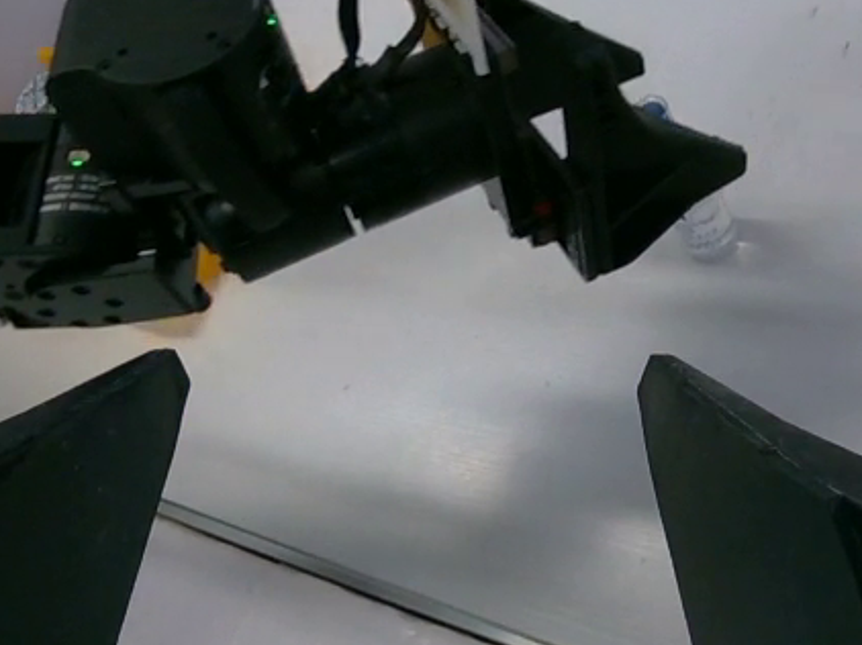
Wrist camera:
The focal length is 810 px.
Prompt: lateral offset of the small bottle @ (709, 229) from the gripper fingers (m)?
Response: right by 0.153

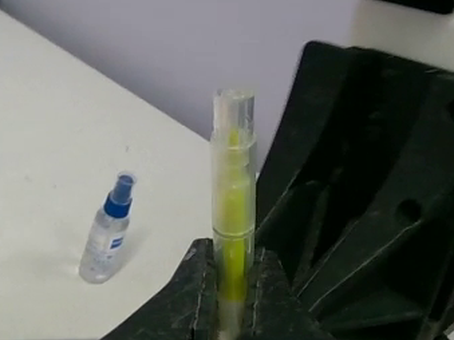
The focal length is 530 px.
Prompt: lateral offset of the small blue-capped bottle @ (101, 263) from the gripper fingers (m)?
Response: left by 0.148

